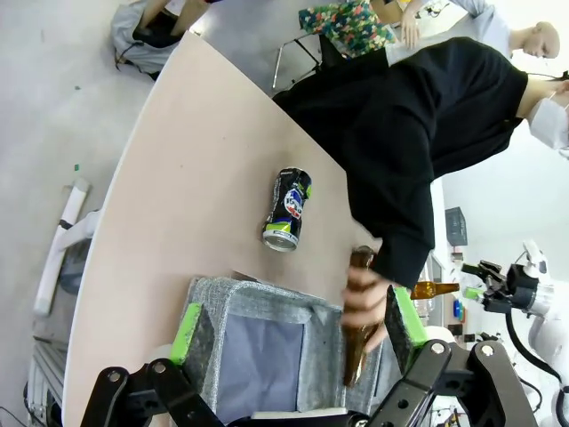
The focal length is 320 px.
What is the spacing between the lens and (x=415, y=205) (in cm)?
41.9

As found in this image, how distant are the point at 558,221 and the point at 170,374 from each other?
3.68 meters

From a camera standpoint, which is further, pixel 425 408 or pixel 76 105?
pixel 76 105

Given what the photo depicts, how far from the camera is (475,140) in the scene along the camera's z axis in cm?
67.0

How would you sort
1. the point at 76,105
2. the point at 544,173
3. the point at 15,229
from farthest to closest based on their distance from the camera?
the point at 544,173 > the point at 76,105 > the point at 15,229

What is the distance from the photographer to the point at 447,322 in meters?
1.79

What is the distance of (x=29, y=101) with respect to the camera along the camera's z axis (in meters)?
0.81

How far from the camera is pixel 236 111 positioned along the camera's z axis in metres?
0.50

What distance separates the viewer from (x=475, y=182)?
2497 millimetres

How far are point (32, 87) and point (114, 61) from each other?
384 mm

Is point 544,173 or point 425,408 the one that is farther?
point 544,173

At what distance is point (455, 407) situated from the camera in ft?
5.17

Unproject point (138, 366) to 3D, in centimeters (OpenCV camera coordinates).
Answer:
(-16.5, 16.5, 30.8)

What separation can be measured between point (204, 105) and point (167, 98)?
6.5 centimetres

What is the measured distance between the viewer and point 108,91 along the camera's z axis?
1.08 m

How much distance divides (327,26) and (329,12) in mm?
119

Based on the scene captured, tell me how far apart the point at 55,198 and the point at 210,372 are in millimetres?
936

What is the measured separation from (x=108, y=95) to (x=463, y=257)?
249.0 centimetres

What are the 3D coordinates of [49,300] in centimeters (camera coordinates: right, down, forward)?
(-74.5, 25.8, 79.5)

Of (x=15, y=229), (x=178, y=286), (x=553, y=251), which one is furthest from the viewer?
(x=553, y=251)

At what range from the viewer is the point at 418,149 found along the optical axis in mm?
430

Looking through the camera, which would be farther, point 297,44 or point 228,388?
point 297,44

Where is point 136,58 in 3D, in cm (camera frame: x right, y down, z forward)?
(-61.1, -65.5, 110.5)
